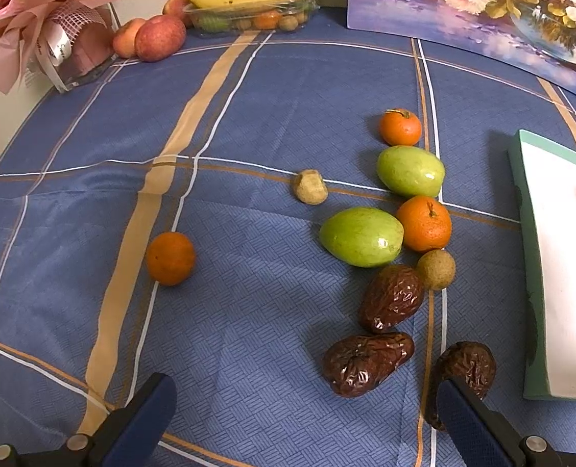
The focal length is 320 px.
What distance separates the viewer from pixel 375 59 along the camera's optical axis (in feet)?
1.06

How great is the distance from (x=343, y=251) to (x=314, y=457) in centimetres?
12.7

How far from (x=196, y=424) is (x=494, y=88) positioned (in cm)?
44.9

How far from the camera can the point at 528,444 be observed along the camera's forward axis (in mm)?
49

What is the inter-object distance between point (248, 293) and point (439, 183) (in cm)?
15.4

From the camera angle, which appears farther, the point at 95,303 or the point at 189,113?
the point at 189,113

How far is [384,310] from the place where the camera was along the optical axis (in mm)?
166

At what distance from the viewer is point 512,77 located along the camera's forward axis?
311mm

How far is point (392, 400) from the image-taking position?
160 millimetres

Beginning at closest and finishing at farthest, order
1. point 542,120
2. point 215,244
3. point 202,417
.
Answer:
1. point 202,417
2. point 215,244
3. point 542,120

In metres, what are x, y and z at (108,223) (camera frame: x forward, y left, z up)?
(0.245, 0.159, 0.014)

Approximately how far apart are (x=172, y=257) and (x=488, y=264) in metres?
0.22

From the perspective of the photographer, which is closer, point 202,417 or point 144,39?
point 202,417

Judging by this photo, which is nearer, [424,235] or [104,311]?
[424,235]

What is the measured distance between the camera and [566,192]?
0.715 feet

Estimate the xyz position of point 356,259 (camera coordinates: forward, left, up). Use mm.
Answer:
(187, -42, -16)

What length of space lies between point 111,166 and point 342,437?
0.31m

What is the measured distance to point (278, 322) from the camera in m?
0.19

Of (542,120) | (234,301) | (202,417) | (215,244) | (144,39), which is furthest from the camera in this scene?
(144,39)

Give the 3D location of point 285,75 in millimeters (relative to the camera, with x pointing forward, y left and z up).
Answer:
(315, 5, 176)

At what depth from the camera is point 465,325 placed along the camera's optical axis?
17.7cm

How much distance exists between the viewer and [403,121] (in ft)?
0.77

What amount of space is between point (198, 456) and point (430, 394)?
0.15 meters
